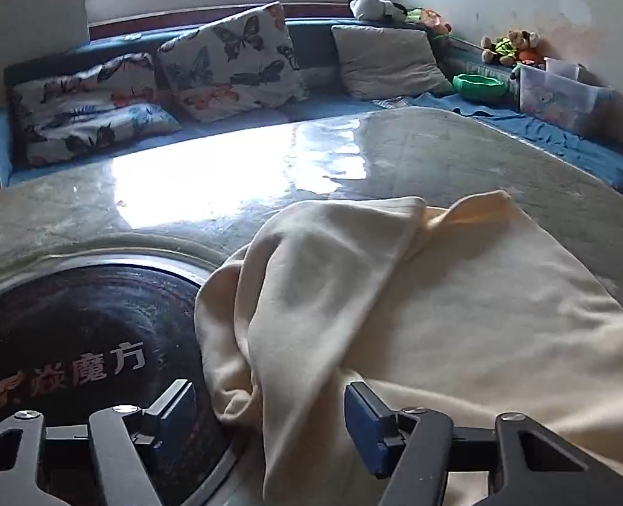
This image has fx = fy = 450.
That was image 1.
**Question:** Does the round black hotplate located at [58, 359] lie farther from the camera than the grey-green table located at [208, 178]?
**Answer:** No

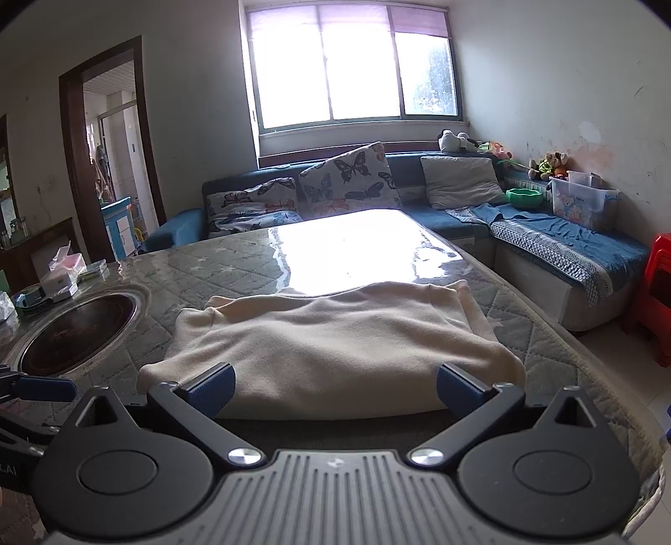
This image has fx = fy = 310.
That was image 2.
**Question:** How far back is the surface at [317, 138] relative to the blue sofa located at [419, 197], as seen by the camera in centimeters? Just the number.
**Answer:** 46.0

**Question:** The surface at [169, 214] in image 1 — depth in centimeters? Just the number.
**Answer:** 37.2

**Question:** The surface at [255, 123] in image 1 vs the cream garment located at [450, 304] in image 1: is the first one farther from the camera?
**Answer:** Yes

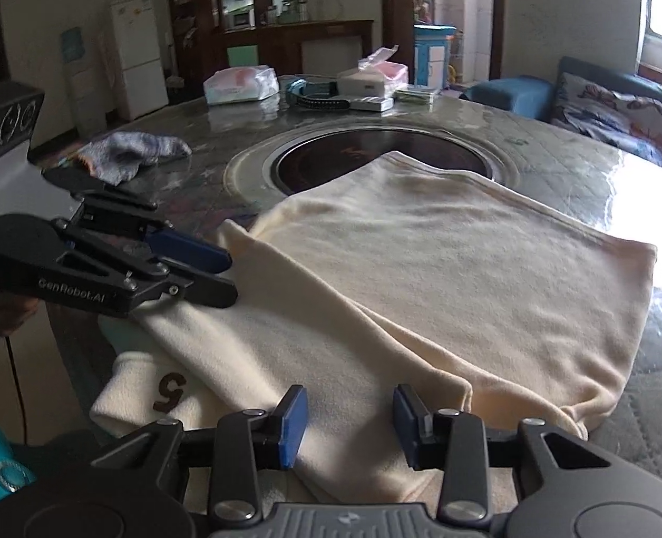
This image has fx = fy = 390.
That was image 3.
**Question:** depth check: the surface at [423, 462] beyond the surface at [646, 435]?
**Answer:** No

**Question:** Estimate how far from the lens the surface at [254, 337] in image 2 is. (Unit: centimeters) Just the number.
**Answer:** 24.7

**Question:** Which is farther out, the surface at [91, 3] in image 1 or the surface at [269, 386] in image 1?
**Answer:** surface at [91, 3] in image 1

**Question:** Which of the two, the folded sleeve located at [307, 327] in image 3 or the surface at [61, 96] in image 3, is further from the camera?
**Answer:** surface at [61, 96] in image 3

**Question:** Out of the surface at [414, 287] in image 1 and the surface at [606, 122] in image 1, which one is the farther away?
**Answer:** surface at [606, 122] in image 1

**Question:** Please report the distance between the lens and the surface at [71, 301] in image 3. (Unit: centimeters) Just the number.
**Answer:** 15.6

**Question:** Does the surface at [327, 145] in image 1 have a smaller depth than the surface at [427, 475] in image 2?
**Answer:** No

